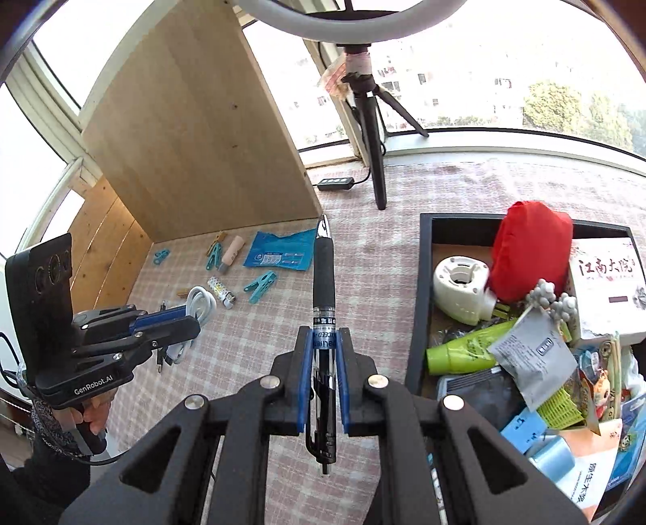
Q: What's the camera's distance to the surface at [321, 211]? No need to be exact.
A: 0.39 meters.
Q: Looking at this photo, what's the depth of the surface at [166, 217]? No need to be exact.
A: 0.49 meters.
Q: Please compute the straight-line distance between the surface at [228, 419] and the surface at [442, 184]. No need to be exact.
A: 0.37 meters.
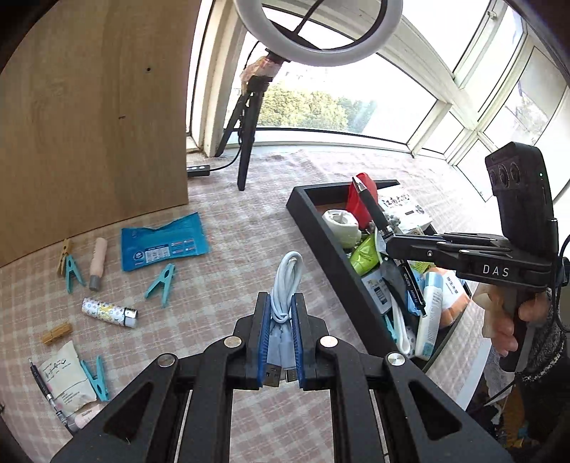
Q: What's the camera's distance to the surface at [175, 116]? No need to be exact.
A: 0.21 meters.
Q: Looking at this photo, what's the depth of the surface at [115, 315]? No need to be exact.
A: 0.19 meters.
Q: Please compute the straight-line distance between the surface at [421, 180] and the surface at [150, 342]. No need to be exact.
A: 0.91 meters.
